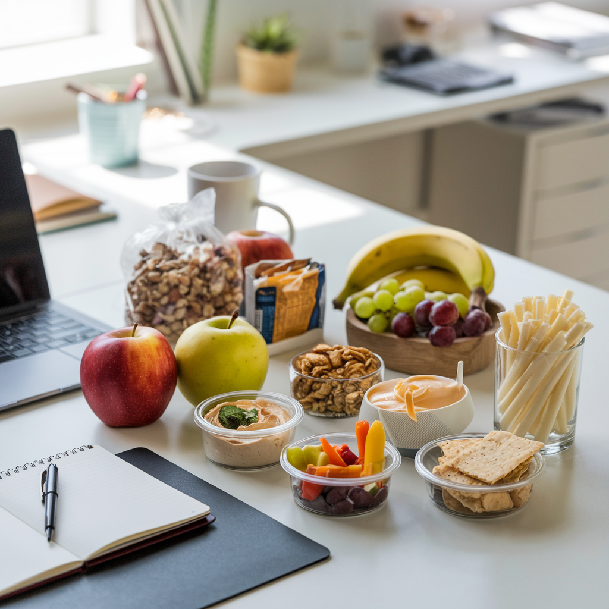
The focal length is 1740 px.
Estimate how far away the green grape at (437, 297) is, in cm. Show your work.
Edge pixels: (425, 297), (447, 295)
Actual size ≈ 2.0 cm
Apparent size = √((447 - 425)² + (297 - 295)²) = 22 px
Depth = focal length × actual size / apparent size = 1740 × 2.0 / 22 = 158.2 cm
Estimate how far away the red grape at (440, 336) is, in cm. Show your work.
Edge pixels: (428, 336), (456, 336)
Actual size ≈ 2.4 cm
Apparent size = 456 - 428 = 28 px
Depth = focal length × actual size / apparent size = 1740 × 2.4 / 28 = 149.1 cm
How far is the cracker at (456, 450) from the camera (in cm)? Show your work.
Edge pixels: (442, 452), (482, 438)
Actual size ≈ 3.3 cm
Apparent size = √((482 - 442)² + (452 - 438)²) = 42 px
Depth = focal length × actual size / apparent size = 1740 × 3.3 / 42 = 136.7 cm
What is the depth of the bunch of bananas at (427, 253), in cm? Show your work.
Edge pixels: (334, 299), (494, 283)
Actual size ≈ 15.3 cm
Apparent size = √((494 - 334)² + (299 - 283)²) = 161 px
Depth = focal length × actual size / apparent size = 1740 × 15.3 / 161 = 165.4 cm
